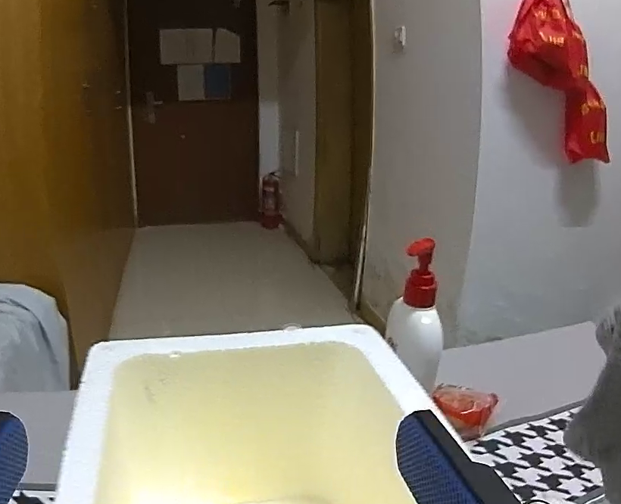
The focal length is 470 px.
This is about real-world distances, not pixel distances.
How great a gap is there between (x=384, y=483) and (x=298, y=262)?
9.257ft

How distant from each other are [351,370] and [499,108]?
1.31 meters

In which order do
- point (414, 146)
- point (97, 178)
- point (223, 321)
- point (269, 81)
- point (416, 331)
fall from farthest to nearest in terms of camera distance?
point (269, 81), point (223, 321), point (97, 178), point (414, 146), point (416, 331)

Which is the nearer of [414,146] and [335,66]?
[414,146]

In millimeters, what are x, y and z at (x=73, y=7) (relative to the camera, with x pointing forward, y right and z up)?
(1375, -808, 919)

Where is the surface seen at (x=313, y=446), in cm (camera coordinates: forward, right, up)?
(30.3, 0.6, -13.3)

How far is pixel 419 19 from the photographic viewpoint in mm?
1574

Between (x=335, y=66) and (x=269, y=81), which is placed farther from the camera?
(x=269, y=81)

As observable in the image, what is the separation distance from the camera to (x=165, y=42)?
3.29 m

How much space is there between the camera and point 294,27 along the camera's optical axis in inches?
119.87

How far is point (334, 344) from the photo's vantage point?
28.3 centimetres

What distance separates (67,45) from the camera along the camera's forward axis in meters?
1.31

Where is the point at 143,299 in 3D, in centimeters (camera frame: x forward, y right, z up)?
(238.1, -89.2, -25.3)

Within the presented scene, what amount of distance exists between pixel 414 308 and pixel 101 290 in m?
1.85

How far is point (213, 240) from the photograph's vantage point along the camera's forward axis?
3.42 meters

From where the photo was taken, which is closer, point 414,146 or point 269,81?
point 414,146

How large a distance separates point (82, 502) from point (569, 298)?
191.2 cm

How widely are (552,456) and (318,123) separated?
2563 mm

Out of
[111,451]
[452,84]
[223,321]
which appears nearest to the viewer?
[111,451]

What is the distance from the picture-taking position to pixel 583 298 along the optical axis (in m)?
1.70

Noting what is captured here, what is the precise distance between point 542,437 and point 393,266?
5.190 feet

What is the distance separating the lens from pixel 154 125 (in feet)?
11.39

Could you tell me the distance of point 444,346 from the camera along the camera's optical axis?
1614mm
